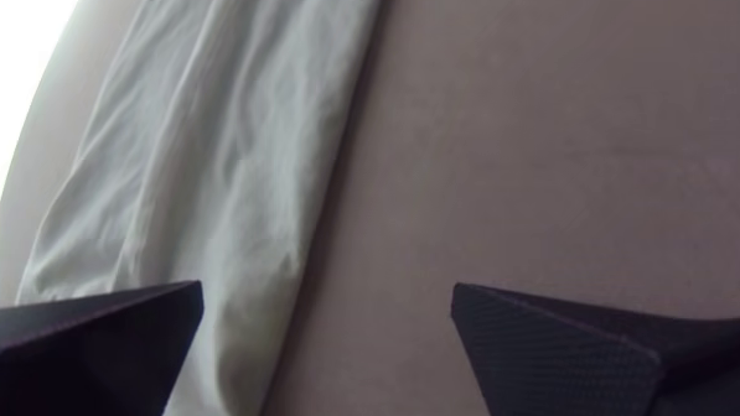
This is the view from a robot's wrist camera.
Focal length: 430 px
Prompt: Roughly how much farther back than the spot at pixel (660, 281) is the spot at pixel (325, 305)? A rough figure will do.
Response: The spot at pixel (325, 305) sits 2 inches further back.

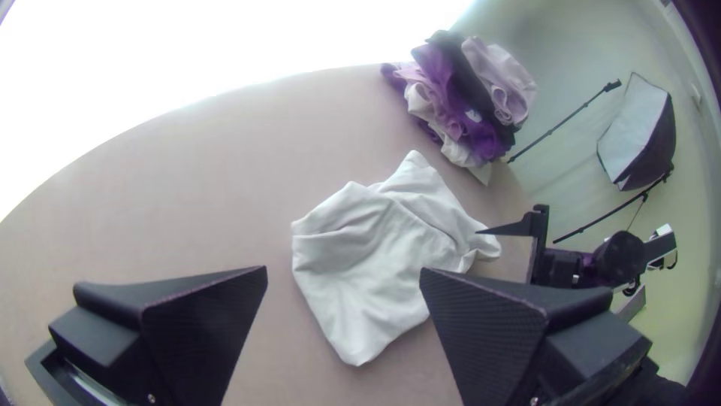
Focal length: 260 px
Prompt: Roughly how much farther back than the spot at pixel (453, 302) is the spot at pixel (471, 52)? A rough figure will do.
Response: The spot at pixel (471, 52) sits 11 inches further back.

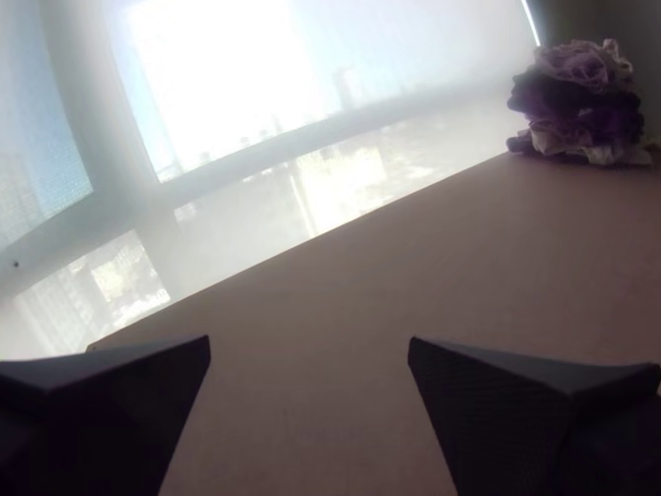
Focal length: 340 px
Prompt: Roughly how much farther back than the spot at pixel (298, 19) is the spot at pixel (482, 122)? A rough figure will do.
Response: The spot at pixel (482, 122) sits 10 inches further back.

